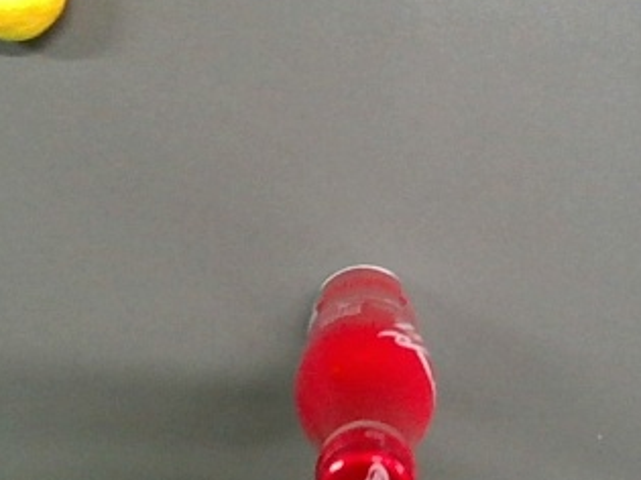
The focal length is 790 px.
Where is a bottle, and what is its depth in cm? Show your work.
Location: (365, 385)
Edge pixels: (296, 402), (434, 402)
Size in pixels = 434 - 296 = 138 px
True size ≈ 4.6 cm
Distance from the camera = focal length * true size / size in pixels = 790 * 4.6 / 138 = 26.3 cm
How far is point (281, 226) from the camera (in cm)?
38.2
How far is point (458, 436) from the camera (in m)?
0.401
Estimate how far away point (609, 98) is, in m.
0.375
